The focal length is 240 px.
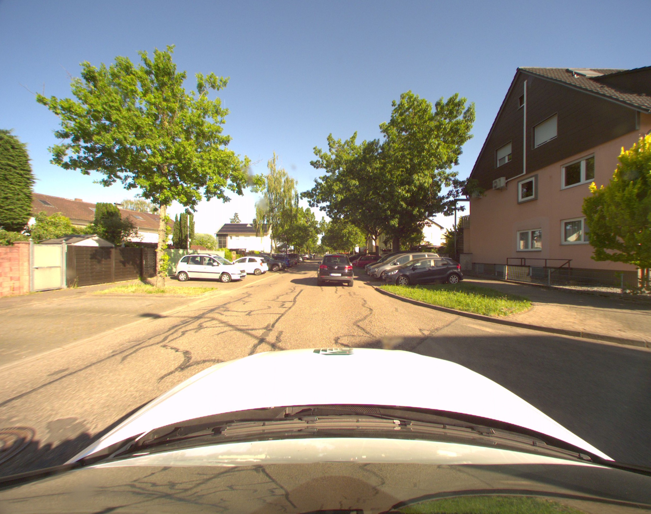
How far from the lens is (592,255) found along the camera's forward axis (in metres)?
9.10

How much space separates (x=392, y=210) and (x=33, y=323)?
1914 cm

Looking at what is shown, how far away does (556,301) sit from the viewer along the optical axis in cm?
741

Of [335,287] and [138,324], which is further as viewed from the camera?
[335,287]

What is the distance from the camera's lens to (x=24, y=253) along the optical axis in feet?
29.1

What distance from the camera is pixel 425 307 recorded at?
7.56 metres

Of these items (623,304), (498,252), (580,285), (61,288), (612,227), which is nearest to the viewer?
(623,304)

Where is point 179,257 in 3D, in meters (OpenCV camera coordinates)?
(-11.11, 0.17, 18.00)

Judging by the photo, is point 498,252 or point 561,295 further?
point 498,252

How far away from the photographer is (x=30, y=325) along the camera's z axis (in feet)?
18.6

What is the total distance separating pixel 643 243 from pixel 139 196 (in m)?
18.0

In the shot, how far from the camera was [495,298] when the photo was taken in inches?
322

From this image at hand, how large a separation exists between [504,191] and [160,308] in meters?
20.5

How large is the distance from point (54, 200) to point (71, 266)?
2929 centimetres

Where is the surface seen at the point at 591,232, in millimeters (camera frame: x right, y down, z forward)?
(9013, -777, 8389)

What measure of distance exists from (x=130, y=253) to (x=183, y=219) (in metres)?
7.73

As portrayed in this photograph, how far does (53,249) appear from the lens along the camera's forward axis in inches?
389

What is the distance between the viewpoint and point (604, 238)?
8469 mm

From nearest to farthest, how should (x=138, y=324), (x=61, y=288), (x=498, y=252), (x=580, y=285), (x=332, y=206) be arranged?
1. (x=138, y=324)
2. (x=61, y=288)
3. (x=580, y=285)
4. (x=498, y=252)
5. (x=332, y=206)

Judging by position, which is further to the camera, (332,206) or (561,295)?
(332,206)

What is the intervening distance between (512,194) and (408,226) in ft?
22.4

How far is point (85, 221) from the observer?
2816 cm

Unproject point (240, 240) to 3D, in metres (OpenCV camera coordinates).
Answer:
(-20.98, -3.53, 56.83)
